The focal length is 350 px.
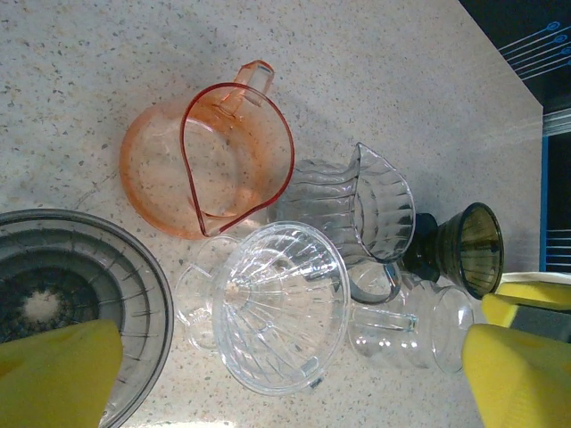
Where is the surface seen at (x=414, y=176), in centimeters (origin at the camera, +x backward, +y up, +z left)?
(-45.2, 4.8, -16.8)

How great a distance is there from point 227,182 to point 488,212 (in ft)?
0.98

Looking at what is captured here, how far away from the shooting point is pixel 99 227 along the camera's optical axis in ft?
0.52

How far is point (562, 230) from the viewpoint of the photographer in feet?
2.42

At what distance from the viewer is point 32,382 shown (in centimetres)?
6.3

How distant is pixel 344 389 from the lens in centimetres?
35.1

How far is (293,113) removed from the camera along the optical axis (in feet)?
1.10

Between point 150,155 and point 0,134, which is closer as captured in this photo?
point 0,134

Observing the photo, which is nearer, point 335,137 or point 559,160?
point 335,137

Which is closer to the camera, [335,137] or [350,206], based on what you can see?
[350,206]

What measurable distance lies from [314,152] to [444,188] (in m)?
0.25

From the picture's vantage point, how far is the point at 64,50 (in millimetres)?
225

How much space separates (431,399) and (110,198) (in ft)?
1.46

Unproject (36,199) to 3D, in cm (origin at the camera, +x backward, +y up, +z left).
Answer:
(-21.0, 0.9, 15.2)

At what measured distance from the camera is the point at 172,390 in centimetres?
25.0

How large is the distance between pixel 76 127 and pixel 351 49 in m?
0.30

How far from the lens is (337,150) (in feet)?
1.21
